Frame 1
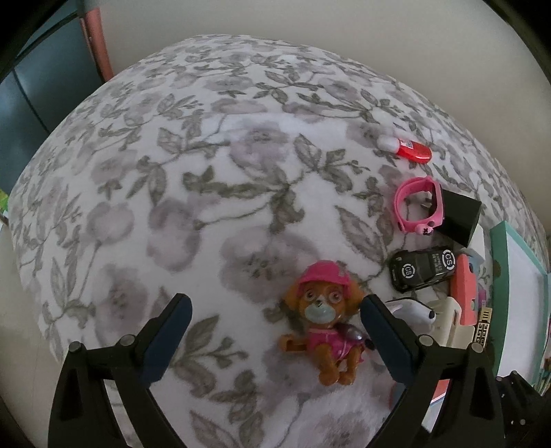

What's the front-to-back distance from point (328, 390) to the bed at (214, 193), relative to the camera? around 5 cm
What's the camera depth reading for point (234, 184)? around 17 cm
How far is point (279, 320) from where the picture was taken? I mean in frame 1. around 13 cm
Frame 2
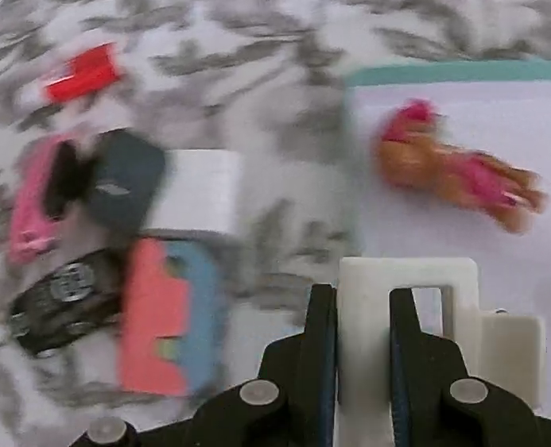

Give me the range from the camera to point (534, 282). around 20 cm
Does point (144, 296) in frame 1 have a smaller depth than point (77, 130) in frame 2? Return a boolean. true
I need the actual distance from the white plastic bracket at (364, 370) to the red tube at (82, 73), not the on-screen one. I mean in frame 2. around 25 cm
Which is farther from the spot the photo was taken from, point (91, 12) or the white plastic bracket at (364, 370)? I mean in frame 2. point (91, 12)
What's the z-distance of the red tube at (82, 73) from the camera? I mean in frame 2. around 27 cm
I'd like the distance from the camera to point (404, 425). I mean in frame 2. around 8 cm
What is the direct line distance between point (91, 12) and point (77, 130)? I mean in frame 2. around 11 cm
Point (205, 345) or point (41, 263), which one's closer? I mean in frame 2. point (205, 345)
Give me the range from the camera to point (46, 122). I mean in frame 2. around 28 cm
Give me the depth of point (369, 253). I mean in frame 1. around 16 cm
